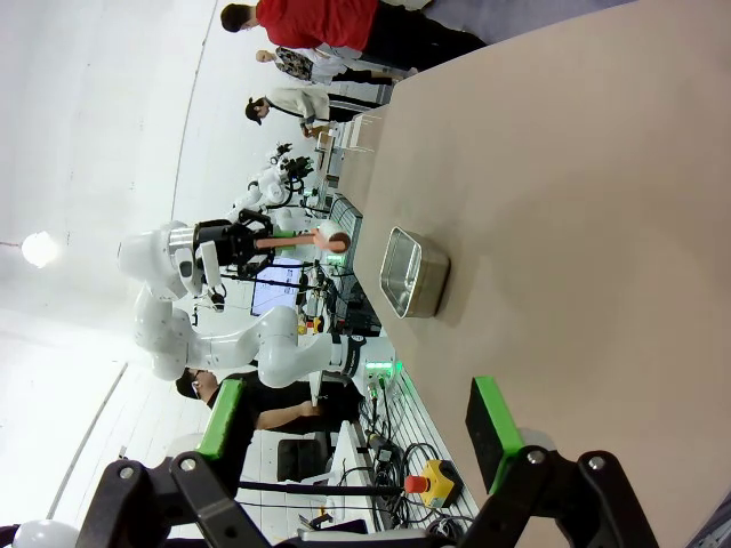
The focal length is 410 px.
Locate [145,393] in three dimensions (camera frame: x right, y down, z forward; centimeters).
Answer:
(-195.2, 97.7, 321.0)

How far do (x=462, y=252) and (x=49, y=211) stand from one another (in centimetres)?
427.8

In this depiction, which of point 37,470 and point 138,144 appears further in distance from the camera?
point 138,144

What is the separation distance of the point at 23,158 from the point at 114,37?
1515 mm

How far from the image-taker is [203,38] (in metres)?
3.124

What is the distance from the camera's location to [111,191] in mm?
3360

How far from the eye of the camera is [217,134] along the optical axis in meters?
3.456

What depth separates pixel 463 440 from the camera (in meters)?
0.523

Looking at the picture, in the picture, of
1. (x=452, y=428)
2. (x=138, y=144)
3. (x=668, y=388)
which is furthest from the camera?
(x=138, y=144)

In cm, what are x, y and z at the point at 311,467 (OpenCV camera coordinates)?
(-42.1, 139.8, 290.4)

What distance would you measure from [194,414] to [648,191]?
3584 millimetres

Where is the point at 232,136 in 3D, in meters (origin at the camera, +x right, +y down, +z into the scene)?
(-1.230, -1.338, 3.499)

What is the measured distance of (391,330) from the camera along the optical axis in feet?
2.882

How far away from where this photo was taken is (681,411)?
0.760 ft

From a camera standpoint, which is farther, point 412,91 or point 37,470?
point 37,470

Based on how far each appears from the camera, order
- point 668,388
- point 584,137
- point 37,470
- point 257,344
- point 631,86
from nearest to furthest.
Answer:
point 668,388 < point 631,86 < point 584,137 < point 257,344 < point 37,470

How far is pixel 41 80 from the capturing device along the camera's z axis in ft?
9.185

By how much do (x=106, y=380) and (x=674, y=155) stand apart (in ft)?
13.175

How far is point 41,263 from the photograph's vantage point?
2999mm

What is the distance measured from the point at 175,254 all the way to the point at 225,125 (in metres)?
3.217

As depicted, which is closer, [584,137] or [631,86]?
[631,86]

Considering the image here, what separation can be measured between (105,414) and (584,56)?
3635 mm

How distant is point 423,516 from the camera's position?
87.0 cm
